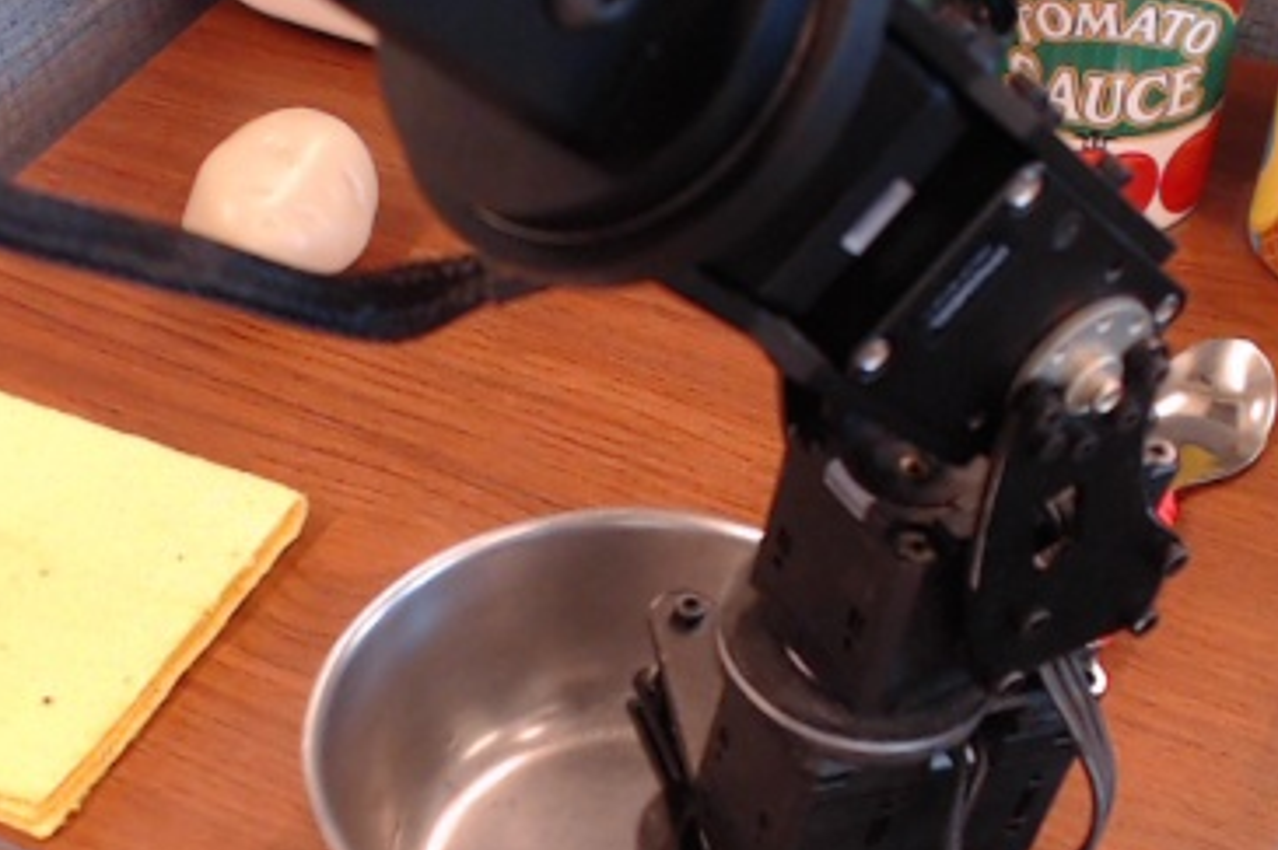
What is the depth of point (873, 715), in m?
0.279
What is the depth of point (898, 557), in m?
0.258
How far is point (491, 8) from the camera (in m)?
0.158
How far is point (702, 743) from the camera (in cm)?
33.0
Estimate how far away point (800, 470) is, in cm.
27.0
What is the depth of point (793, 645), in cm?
28.5
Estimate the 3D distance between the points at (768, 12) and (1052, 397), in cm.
7.4
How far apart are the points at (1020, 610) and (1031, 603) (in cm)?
0.2
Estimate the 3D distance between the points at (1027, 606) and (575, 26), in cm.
12.0
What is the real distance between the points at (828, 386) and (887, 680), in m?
0.040
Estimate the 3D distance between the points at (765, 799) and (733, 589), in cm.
3.2
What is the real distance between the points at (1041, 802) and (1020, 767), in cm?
1.2
